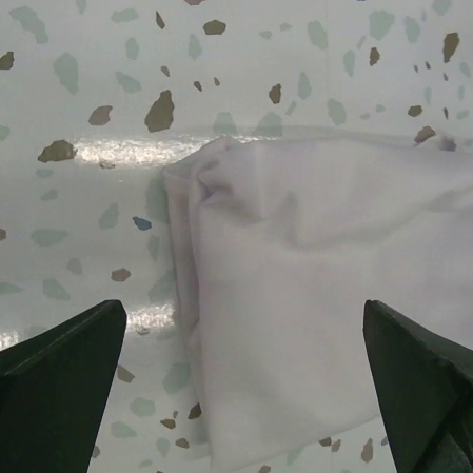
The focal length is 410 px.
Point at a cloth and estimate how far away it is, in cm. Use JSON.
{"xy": [294, 231], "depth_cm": 24.6}
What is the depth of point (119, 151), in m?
0.225
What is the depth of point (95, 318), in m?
0.122
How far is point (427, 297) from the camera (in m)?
0.331
